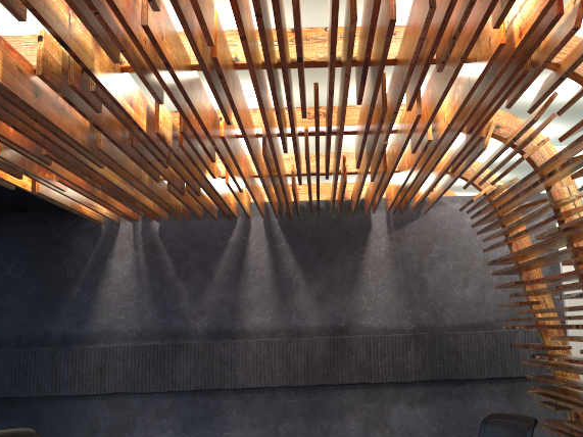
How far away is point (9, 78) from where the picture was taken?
4.03m

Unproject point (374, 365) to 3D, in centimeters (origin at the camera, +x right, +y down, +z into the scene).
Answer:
(82, 141, 902)

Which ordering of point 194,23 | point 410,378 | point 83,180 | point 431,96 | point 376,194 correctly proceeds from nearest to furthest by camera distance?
1. point 194,23
2. point 431,96
3. point 83,180
4. point 376,194
5. point 410,378

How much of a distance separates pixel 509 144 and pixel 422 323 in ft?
13.0

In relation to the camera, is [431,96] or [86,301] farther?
[86,301]

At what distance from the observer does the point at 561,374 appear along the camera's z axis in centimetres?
735

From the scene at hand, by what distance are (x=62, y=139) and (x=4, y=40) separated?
4.08 feet

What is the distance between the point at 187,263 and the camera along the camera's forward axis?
30.2ft

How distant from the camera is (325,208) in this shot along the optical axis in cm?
923

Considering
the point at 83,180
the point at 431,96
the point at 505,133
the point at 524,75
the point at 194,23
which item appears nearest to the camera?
the point at 194,23

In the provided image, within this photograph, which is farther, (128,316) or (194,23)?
(128,316)

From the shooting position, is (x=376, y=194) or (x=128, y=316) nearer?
(x=376, y=194)

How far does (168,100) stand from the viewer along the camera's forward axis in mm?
6897

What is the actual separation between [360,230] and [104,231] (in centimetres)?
259

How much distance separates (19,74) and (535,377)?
4.93 metres

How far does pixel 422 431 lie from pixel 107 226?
3.70 metres

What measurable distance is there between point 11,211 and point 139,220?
126cm

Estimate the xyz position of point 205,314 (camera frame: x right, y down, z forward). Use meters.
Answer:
(-0.84, 0.93, 9.14)

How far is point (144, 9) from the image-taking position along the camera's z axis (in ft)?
10.6

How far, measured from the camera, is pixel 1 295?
9231 mm

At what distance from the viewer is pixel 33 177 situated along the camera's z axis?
21.1ft

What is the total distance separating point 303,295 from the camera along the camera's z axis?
9.13 m

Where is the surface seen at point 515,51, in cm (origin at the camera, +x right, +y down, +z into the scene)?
(92, -68, 360)
